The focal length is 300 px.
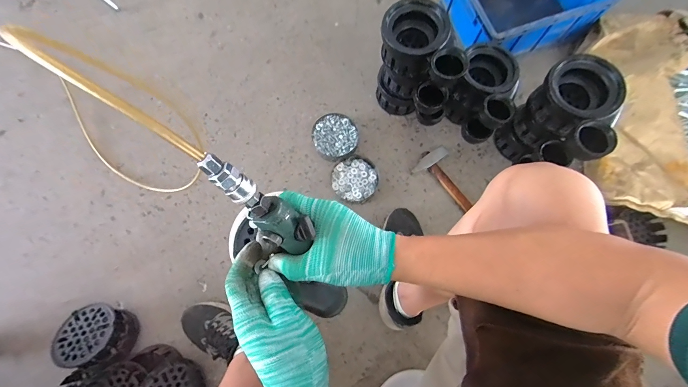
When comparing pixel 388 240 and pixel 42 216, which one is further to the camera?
pixel 42 216

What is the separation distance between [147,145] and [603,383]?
104.0 cm

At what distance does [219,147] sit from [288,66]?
32.2 cm

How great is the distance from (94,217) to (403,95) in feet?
2.91

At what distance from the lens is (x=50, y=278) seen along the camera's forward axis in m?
0.77

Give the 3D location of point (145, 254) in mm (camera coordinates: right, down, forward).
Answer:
(-521, 161, 786)

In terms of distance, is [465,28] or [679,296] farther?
[465,28]

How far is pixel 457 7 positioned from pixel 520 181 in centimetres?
77.1

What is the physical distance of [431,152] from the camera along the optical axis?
0.84 metres

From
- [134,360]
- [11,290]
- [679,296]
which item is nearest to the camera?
[679,296]

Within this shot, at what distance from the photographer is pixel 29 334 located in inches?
28.90

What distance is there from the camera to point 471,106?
0.75m

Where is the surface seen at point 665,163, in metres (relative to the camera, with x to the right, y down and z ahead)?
(0.818, -0.077, 0.760)

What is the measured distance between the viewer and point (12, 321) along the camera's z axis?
29.11 inches

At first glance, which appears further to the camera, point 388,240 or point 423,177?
point 423,177

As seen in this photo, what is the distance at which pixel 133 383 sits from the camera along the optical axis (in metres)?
0.67

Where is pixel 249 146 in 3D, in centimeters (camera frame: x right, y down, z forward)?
(-27.4, -13.6, 86.6)

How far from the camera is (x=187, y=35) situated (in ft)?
3.06

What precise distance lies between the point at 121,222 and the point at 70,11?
736mm

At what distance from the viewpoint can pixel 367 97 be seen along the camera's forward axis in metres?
0.90

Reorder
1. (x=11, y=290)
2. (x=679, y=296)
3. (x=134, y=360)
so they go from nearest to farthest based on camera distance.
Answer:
(x=679, y=296)
(x=134, y=360)
(x=11, y=290)

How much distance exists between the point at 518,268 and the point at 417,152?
1.969 ft

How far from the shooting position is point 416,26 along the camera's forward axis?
0.67 meters
